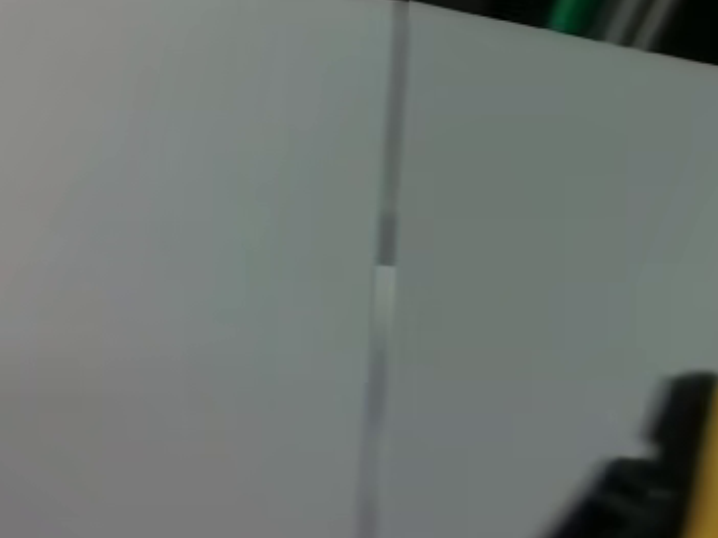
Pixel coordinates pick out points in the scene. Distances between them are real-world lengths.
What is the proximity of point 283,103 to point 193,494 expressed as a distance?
0.958ft

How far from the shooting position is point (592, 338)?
2.825 ft

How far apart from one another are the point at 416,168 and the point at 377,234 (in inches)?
2.51

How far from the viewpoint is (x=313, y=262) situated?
0.85 meters

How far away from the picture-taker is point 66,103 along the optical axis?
34.07 inches

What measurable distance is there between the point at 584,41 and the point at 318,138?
243 millimetres

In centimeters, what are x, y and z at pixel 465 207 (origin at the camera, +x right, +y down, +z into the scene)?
(7.6, -4.4, 88.9)

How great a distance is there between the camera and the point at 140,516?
29.54 inches

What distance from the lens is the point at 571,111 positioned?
0.94 meters

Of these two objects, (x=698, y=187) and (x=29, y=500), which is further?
(x=698, y=187)

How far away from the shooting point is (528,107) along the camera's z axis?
93.9 cm

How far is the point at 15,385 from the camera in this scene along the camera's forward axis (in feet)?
2.53

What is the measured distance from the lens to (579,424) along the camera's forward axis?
83.1cm

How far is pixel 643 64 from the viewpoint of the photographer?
98.1 centimetres

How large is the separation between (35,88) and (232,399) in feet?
0.84

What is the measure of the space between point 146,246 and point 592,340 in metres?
0.31

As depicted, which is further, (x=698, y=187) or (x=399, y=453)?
(x=698, y=187)

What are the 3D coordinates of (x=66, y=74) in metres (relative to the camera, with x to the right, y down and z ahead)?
(-0.198, -0.133, 0.875)

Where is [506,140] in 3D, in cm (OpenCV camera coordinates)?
(11.0, -9.7, 92.2)

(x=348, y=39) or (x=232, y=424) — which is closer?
(x=232, y=424)

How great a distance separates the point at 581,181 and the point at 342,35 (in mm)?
211
